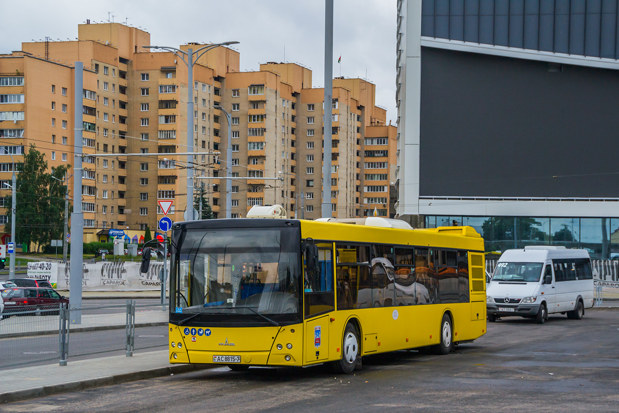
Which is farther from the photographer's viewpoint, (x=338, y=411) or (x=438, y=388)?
(x=438, y=388)

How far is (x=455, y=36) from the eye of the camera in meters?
54.8

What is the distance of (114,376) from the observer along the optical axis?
1150 centimetres

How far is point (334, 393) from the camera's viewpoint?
10.3 meters

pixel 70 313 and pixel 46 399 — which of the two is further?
pixel 70 313

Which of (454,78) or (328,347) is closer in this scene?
(328,347)

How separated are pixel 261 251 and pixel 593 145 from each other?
4959cm

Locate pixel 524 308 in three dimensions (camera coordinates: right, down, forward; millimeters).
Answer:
(7046, 3341, 25219)

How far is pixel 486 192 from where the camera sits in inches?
2210

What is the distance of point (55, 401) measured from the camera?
9891 millimetres

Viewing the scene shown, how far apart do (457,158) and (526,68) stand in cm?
824

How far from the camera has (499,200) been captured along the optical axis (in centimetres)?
5522

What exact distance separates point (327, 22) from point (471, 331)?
8.66 metres

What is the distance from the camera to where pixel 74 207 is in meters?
22.2

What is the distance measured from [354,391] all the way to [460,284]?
726cm

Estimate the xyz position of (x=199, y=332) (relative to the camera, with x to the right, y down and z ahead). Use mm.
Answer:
(-1666, 1908, 11633)

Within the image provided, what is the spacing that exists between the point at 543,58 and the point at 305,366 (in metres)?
47.3

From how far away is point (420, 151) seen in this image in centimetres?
5591

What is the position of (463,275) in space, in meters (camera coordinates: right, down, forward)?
(3.49, 1.57, 17.44)

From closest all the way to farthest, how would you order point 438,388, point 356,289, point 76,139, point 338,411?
point 338,411, point 438,388, point 356,289, point 76,139

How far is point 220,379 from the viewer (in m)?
12.1

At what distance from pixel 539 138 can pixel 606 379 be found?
153 ft

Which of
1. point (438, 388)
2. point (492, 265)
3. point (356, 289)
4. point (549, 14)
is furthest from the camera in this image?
point (549, 14)
